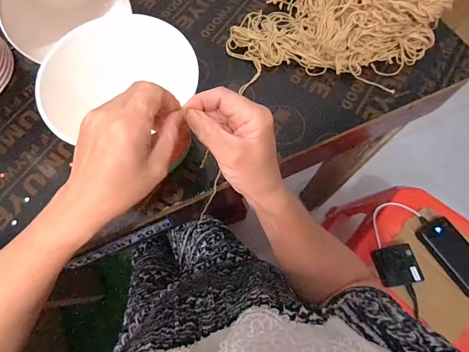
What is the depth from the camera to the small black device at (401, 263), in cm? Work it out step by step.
Opposite edges: (390, 245), (405, 286)
Actual size across the view ≈ 8.9 cm
Apparent size = √((405 − 390)² + (286 − 245)²) = 44 px
Focal length ≈ 310 px
Depth = focal length × actual size ÷ apparent size = 310 × 8.9 ÷ 44 = 62.7 cm
